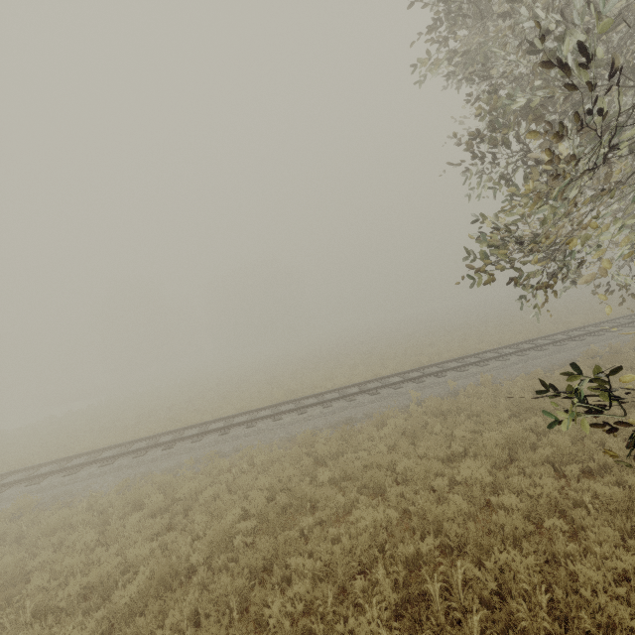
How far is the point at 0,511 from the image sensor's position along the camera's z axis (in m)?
10.2

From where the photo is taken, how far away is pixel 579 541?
5234 millimetres

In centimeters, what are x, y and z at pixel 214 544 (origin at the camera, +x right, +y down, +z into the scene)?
(-207, 458, 641)

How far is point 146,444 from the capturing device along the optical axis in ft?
43.7

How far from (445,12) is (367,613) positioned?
1011 centimetres

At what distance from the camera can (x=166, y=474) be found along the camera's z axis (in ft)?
35.2

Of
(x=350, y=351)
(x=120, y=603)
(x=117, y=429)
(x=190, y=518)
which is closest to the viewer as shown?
(x=120, y=603)

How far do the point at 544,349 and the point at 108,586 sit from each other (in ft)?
58.1

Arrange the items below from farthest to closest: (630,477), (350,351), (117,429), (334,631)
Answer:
(350,351) > (117,429) > (630,477) > (334,631)

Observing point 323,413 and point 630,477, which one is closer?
point 630,477

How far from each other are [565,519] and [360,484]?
4083mm

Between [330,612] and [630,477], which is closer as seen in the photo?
[330,612]

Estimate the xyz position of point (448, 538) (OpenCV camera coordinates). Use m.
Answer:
(2.35, 3.94, 5.66)

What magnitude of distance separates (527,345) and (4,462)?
28.3 m

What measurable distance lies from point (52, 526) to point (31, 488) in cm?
435

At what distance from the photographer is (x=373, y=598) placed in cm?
424

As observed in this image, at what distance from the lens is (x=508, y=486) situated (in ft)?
21.9

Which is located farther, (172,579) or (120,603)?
(172,579)

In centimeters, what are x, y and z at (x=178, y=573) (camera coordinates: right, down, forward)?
(-281, 516, 639)
